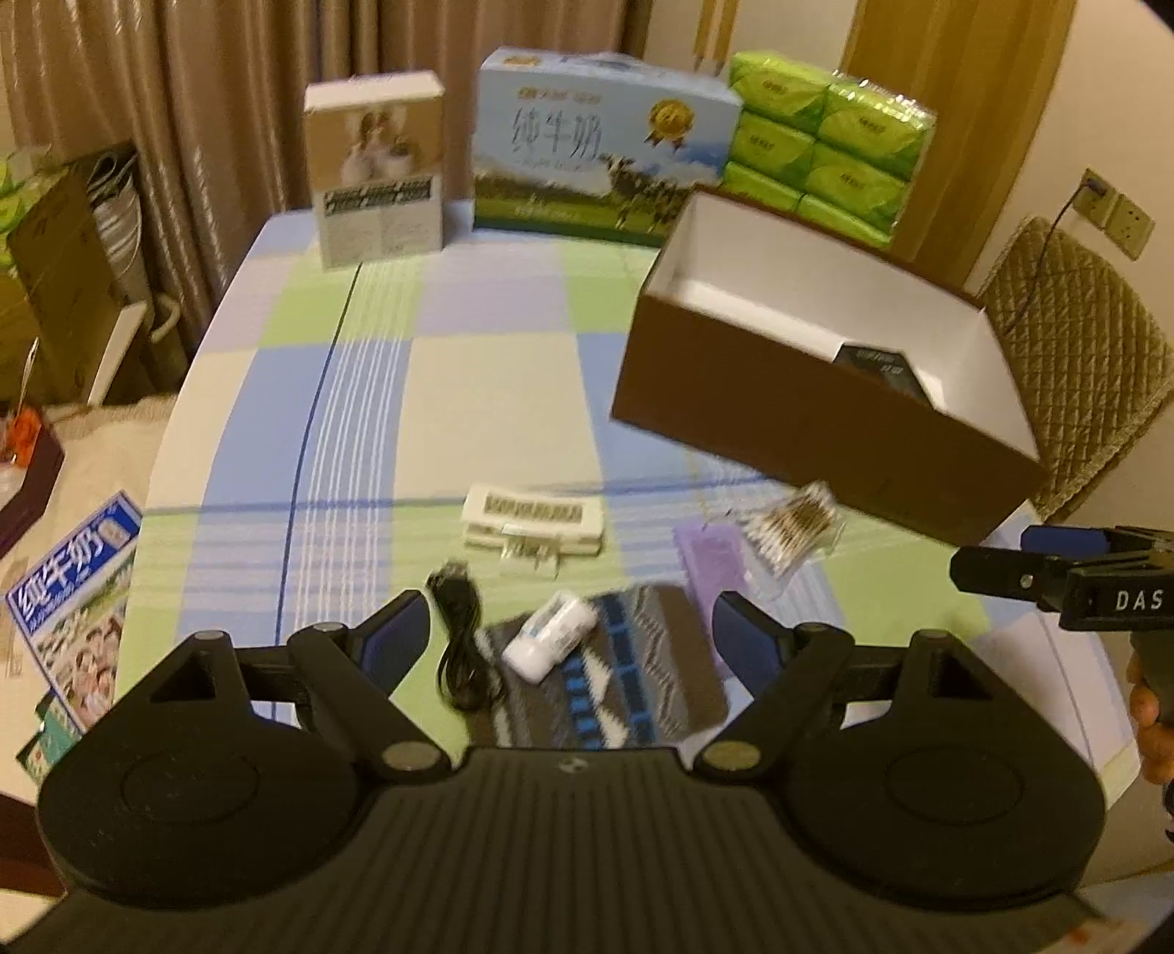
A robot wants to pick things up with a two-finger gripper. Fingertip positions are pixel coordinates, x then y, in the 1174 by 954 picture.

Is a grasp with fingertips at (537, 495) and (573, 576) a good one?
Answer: Yes

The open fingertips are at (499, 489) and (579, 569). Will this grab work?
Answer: Yes

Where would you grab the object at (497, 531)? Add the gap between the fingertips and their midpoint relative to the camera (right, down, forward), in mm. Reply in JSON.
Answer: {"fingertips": [[530, 588], [552, 492]], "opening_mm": 72, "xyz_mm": [-20, 44, 344]}

